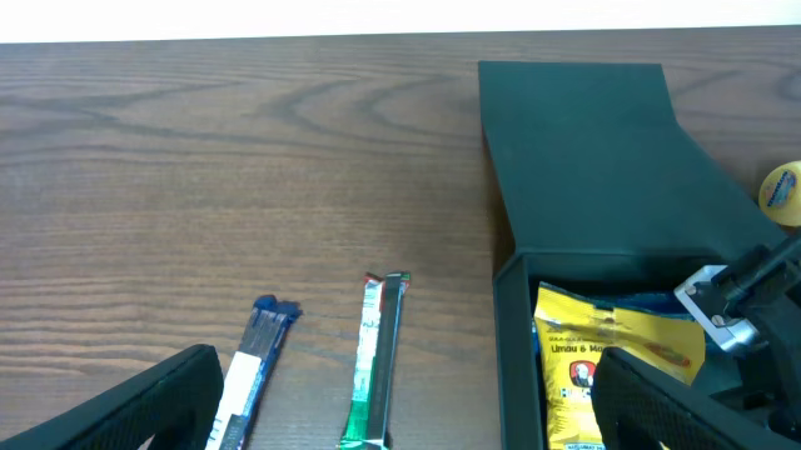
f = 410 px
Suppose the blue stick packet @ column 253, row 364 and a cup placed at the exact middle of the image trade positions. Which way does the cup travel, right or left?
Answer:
Left.
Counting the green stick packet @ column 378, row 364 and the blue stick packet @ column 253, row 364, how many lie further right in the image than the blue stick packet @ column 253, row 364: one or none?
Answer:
One.
